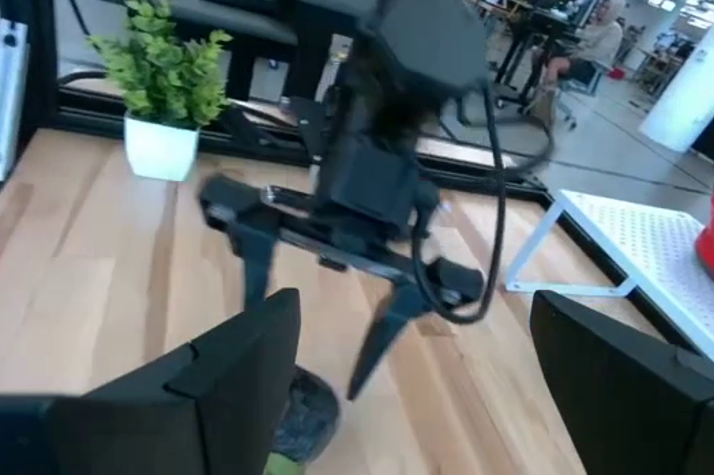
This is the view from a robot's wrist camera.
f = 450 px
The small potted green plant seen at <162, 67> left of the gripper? yep
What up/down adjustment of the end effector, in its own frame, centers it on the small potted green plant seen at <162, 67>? 5.6 cm up
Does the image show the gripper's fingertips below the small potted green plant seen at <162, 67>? yep
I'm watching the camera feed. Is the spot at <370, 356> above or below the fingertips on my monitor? below
